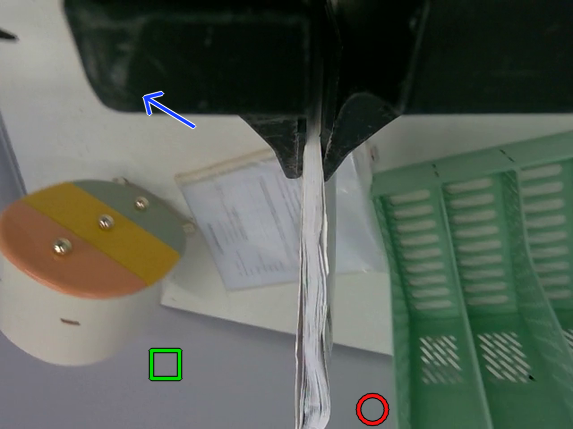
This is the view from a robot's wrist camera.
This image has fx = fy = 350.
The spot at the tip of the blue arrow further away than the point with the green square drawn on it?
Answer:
No
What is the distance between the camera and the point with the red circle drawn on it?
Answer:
Around 549 mm.
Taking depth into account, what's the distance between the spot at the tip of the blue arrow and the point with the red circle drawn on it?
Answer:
That's roughly 624 mm.
